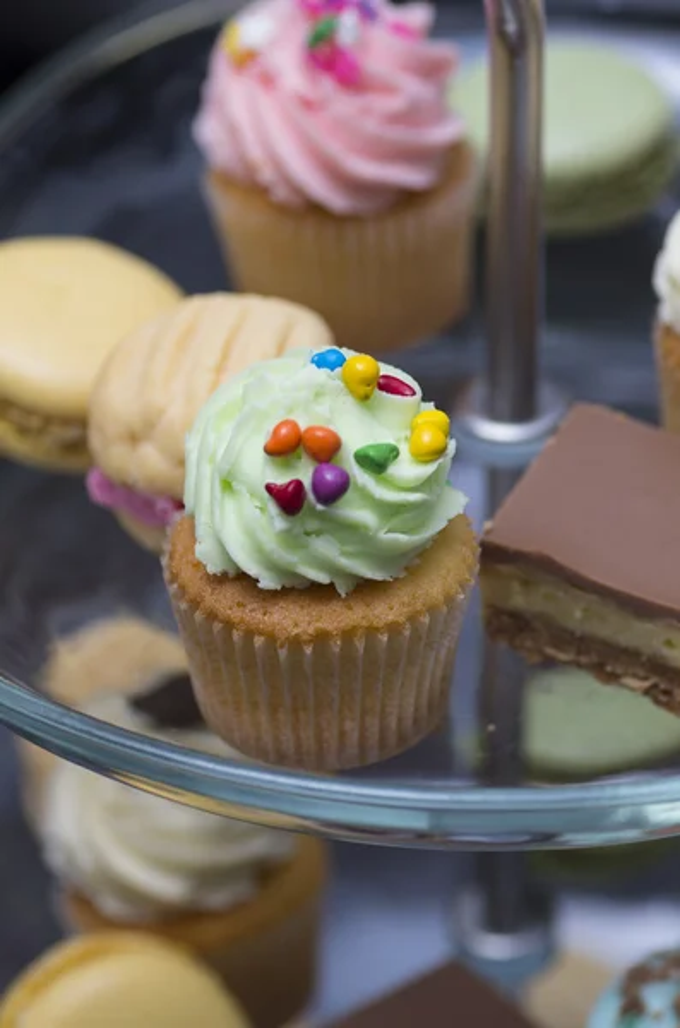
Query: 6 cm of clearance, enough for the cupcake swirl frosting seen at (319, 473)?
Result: Yes
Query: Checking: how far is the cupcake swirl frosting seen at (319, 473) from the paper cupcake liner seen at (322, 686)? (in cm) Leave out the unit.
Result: 3.5
